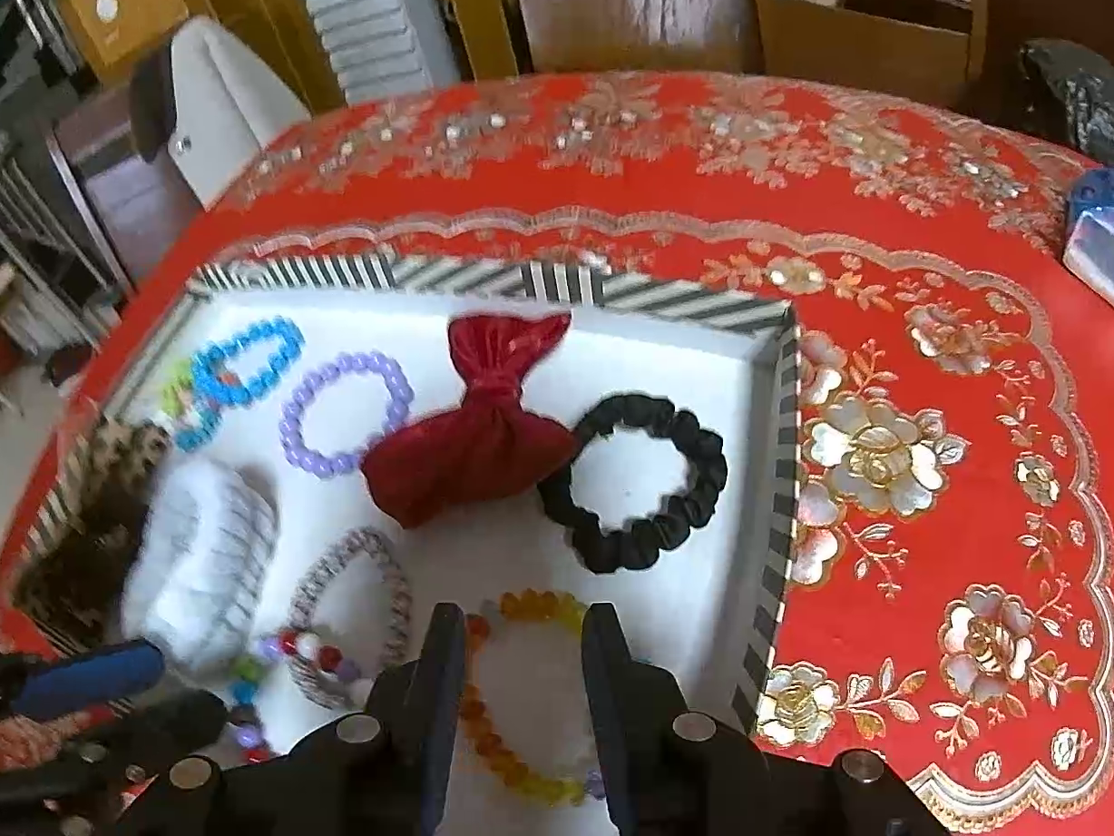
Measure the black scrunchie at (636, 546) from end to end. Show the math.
Actual size ≈ 5.5 cm
Endpoints: (583, 417), (685, 540)
Size in pixels = sqrt((685 - 583)^2 + (540 - 417)^2) = 160 px
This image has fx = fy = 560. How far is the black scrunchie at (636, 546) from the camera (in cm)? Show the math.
Depth = focal length * actual size / size in pixels = 560 * 5.5 / 160 = 19.2 cm
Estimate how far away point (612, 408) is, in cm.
19.6
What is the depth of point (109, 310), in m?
1.656
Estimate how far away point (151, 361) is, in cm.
27.3
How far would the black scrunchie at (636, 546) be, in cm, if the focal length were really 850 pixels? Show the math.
Depth = focal length * actual size / size in pixels = 850 * 5.5 / 160 = 29.2 cm
